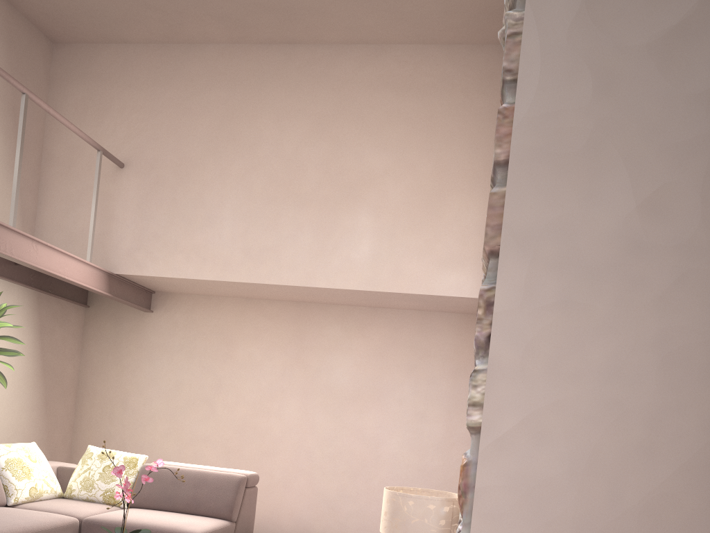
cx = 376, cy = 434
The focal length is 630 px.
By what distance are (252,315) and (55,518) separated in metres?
2.90

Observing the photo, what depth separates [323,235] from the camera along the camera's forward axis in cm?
523

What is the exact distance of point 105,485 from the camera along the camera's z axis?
175 inches

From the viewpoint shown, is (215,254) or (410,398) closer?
(215,254)

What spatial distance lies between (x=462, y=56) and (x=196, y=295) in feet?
10.4

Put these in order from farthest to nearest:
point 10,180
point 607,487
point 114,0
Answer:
point 10,180
point 114,0
point 607,487

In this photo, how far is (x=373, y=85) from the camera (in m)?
5.17

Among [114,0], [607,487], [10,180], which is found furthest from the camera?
[10,180]

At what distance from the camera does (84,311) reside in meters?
6.31

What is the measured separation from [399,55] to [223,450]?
3763 mm

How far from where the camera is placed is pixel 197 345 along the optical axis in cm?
612

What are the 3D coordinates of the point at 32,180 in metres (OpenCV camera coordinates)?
(-3.05, -2.25, 5.57)

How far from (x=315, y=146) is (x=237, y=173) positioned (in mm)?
710

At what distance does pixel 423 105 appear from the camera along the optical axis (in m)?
5.10

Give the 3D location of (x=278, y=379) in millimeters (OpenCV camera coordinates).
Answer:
(-933, -526, 5987)

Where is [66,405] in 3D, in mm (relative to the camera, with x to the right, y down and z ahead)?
(-3051, -285, 6184)

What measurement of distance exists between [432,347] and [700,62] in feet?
17.4

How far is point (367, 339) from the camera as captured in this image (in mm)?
5854

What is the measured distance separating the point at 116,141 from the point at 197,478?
10.7ft

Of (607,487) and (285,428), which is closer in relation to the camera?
(607,487)

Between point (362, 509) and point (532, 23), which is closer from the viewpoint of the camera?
point (532, 23)

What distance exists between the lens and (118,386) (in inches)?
246

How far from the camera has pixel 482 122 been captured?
5024 mm
